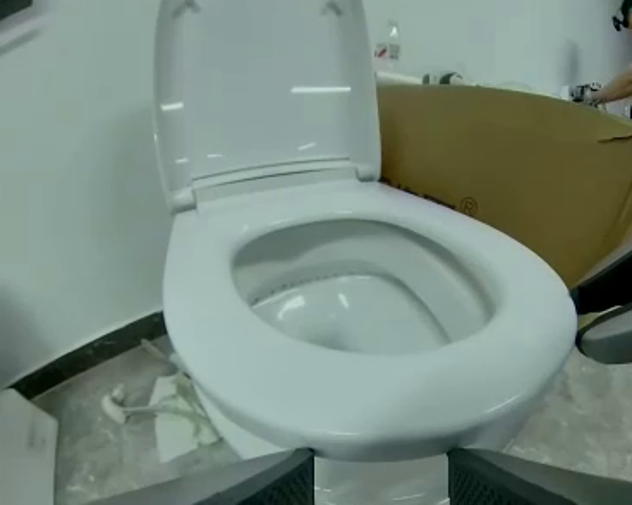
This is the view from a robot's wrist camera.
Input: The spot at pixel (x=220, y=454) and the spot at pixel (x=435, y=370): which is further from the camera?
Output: The spot at pixel (x=220, y=454), it's more distant.
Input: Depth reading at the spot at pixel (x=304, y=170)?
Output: 493 millimetres from the camera.
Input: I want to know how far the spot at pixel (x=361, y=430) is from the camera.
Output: Maybe 80 millimetres.
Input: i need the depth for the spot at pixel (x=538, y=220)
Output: It's roughly 274 millimetres from the lens.
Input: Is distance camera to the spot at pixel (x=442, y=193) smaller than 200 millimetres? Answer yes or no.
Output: No
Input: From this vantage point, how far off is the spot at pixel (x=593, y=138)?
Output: Estimated at 194 millimetres.
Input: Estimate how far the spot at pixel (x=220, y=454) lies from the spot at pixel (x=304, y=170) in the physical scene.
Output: Looks like 615 millimetres.
